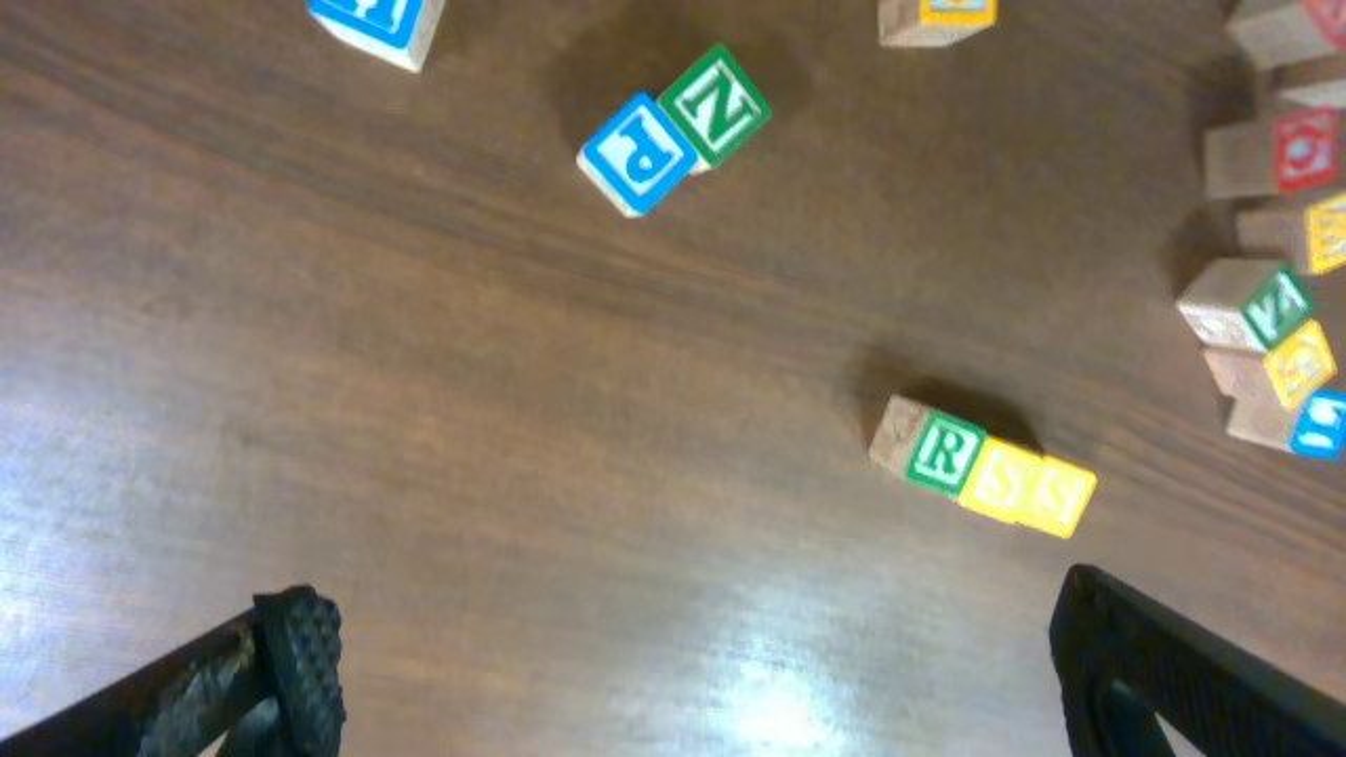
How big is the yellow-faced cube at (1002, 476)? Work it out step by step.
Actual size ≈ 3.0 cm
Edge pixels: (986, 514), (1015, 449)
Apparent size = √((1015 - 986)² + (514 - 449)²) = 71 px
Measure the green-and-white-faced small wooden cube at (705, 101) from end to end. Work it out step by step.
Actual size ≈ 3.1 cm
Edge pixels: (684, 73), (739, 148)
Apparent size = √((739 - 684)² + (148 - 73)²) = 93 px
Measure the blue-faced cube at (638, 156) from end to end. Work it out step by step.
Actual size ≈ 3.3 cm
Edge pixels: (603, 190), (674, 124)
Apparent size = √((674 - 603)² + (190 - 124)²) = 97 px
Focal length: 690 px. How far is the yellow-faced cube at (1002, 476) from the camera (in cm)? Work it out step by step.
Depth = focal length × actual size / apparent size = 690 × 3.0 / 71 = 29.2 cm
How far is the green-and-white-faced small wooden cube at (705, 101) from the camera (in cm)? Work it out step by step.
Depth = focal length × actual size / apparent size = 690 × 3.1 / 93 = 23.0 cm
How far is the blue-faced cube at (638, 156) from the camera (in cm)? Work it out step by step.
Depth = focal length × actual size / apparent size = 690 × 3.3 / 97 = 23.5 cm
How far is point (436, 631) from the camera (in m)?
0.283
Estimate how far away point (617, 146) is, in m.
0.232
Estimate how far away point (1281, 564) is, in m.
0.372
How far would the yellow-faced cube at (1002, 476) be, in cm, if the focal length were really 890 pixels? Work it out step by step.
Depth = focal length × actual size / apparent size = 890 × 3.0 / 71 = 37.6 cm
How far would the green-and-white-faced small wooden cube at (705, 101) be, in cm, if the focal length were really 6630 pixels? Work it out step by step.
Depth = focal length × actual size / apparent size = 6630 × 3.1 / 93 = 221.0 cm
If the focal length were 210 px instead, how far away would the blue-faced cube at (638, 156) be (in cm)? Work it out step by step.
Depth = focal length × actual size / apparent size = 210 × 3.3 / 97 = 7.1 cm
